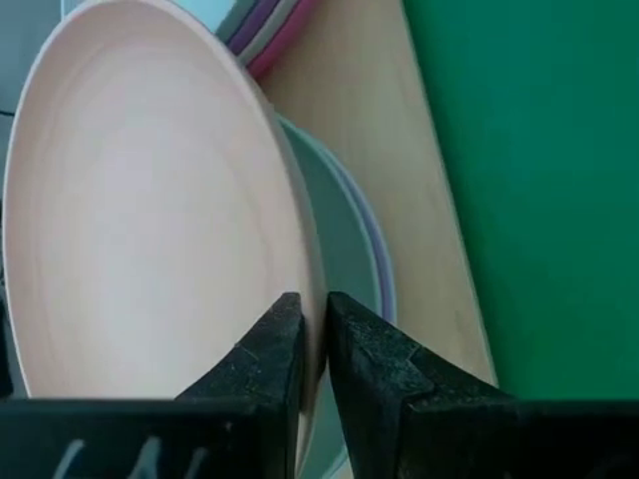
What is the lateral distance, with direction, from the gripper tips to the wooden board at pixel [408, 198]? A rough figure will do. 5 centimetres right
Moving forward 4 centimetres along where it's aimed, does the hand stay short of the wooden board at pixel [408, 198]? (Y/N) Y
